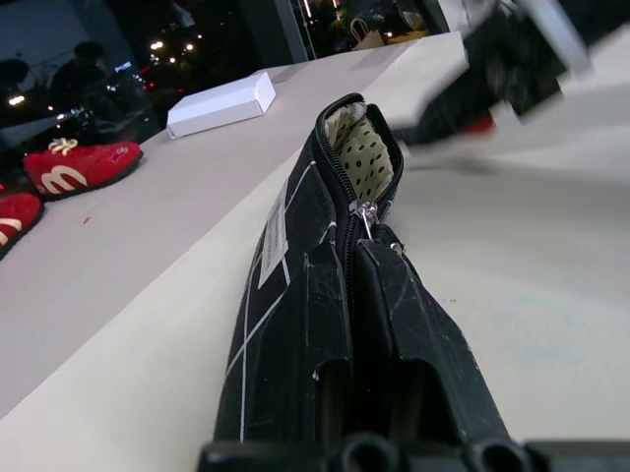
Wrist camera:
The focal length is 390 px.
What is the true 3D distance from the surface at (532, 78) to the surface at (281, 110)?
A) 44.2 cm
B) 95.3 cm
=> A)
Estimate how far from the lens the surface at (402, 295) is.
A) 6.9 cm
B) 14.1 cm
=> A)
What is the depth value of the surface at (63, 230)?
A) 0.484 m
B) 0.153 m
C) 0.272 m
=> A)
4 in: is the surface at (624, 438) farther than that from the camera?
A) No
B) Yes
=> B)
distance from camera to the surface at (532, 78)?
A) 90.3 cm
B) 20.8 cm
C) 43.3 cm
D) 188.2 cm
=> B)
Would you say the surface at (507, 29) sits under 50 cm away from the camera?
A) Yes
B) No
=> A)
